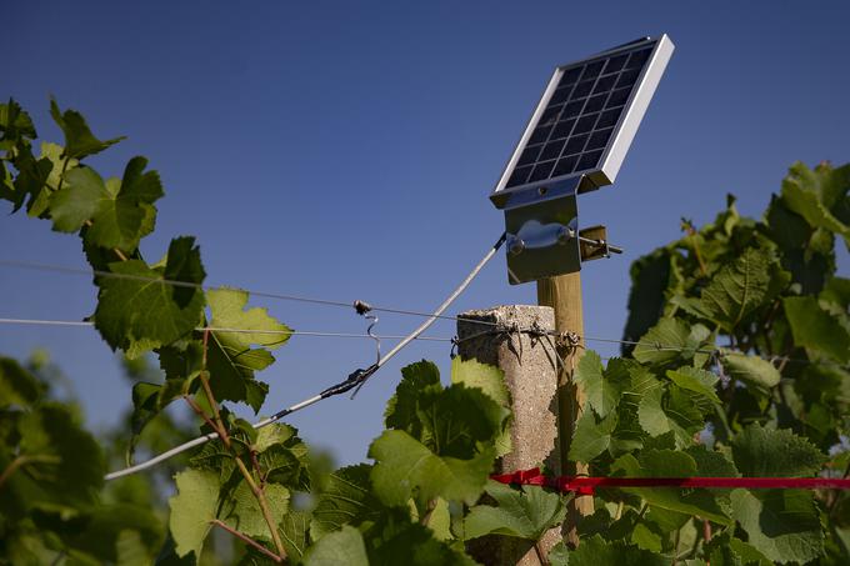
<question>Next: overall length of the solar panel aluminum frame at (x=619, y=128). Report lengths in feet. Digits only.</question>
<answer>1.0</answer>
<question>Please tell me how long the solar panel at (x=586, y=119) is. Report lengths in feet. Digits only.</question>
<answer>1.0</answer>
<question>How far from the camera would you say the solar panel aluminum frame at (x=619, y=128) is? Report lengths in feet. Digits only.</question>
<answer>5.7</answer>
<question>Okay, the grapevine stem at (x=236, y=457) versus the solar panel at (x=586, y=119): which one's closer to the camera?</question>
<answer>grapevine stem</answer>
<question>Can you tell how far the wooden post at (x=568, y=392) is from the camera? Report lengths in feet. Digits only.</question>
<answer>5.6</answer>
